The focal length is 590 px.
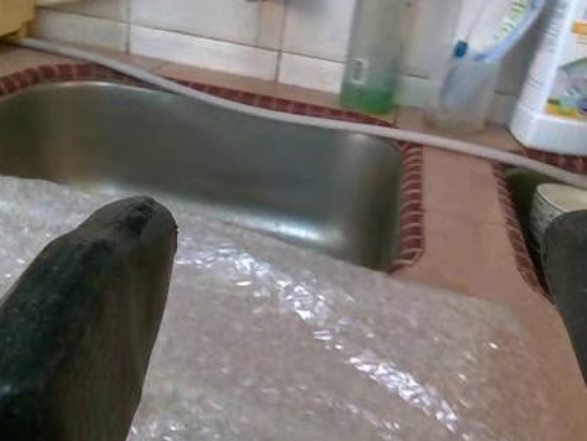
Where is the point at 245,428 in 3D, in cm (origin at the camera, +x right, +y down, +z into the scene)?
(-1.7, 7.2, 20.8)

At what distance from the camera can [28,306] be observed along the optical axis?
65 millimetres

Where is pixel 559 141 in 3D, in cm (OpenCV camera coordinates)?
(27.1, -8.1, 58.5)

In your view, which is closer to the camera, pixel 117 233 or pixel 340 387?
pixel 117 233

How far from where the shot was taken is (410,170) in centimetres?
51.5

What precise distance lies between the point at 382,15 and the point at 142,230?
1.822 feet

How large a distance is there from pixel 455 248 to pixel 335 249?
25.7 centimetres

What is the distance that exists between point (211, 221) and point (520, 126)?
0.421 metres

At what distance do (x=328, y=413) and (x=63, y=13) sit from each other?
671mm

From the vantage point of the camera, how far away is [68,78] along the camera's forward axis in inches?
25.21

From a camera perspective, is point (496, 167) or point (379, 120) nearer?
point (496, 167)

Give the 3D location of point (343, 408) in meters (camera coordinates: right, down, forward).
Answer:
(0.019, 0.071, 0.224)

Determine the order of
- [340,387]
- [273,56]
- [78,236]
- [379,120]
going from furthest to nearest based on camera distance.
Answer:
[273,56], [379,120], [340,387], [78,236]

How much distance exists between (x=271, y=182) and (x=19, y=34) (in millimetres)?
351

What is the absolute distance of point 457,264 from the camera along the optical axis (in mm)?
376

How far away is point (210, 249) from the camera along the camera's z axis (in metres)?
0.290

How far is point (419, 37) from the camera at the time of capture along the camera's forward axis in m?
0.647

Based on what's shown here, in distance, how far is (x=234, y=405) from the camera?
216mm

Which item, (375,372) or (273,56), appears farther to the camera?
(273,56)

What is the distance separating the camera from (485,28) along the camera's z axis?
0.557m

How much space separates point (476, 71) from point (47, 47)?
0.481 metres

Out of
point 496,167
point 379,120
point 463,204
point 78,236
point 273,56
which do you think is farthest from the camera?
point 273,56

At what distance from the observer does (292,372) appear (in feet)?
0.769
